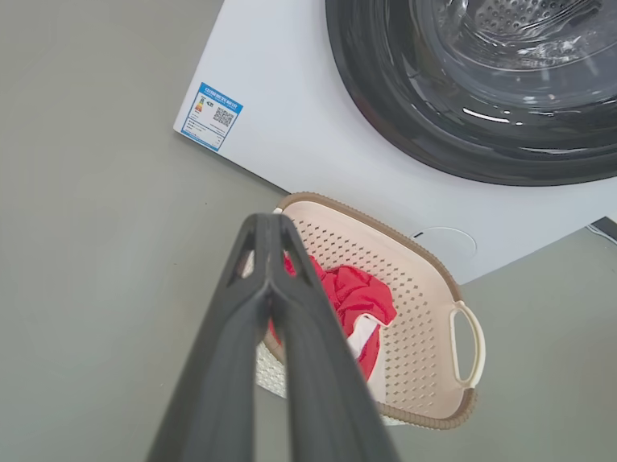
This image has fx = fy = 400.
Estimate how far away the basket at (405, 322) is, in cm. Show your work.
True span ≈ 30.2 cm
Opposite edges: (346, 206), (458, 425)
Apparent span = √((458 − 346)² + (425 − 206)²) = 246 px
Distance from the camera = focal length × true span / apparent span = 400 × 30.2 / 246 = 49.1 cm
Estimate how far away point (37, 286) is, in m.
0.48
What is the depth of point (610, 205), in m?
0.56
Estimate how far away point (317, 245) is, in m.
0.62
